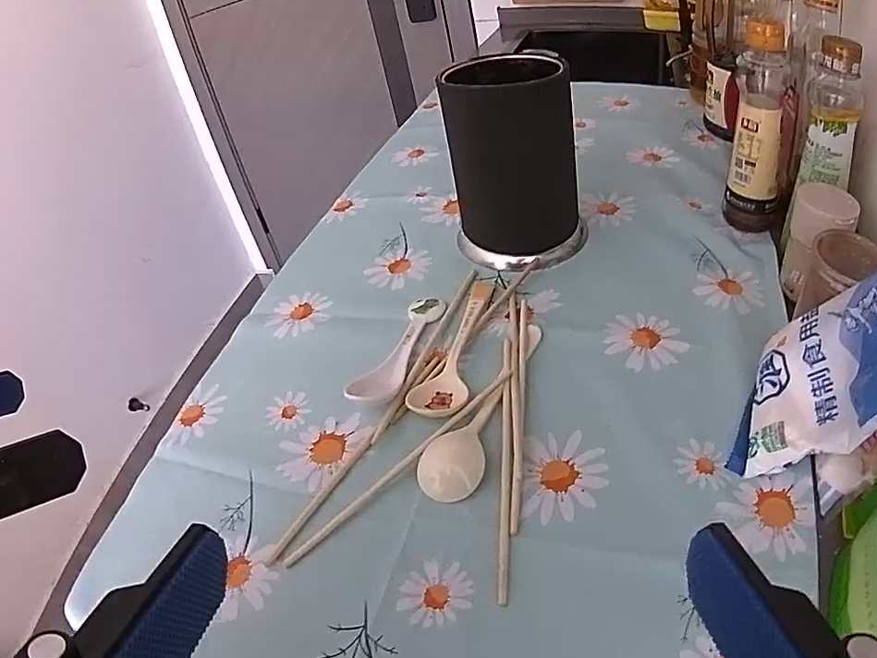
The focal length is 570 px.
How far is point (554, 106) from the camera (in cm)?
39.4
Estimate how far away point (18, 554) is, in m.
1.160
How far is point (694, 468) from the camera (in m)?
0.324
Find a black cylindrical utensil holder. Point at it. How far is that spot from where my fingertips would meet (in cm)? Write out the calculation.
Where the fingertips would meet: pixel (457, 532), depth ≈ 12.9 cm
Black cylindrical utensil holder: pixel (506, 105), depth ≈ 38.4 cm
Ahead = object depth - fingertip depth = 38.4 - 12.9 = 25.5 cm
Right of the fingertips ≈ 3.9 cm
Down from the fingertips ≈ -23.5 cm
Straight-line distance = √(ahead² + right² + down²) = √(25.5² + 3.9² + (-23.5)²) = 34.9 cm
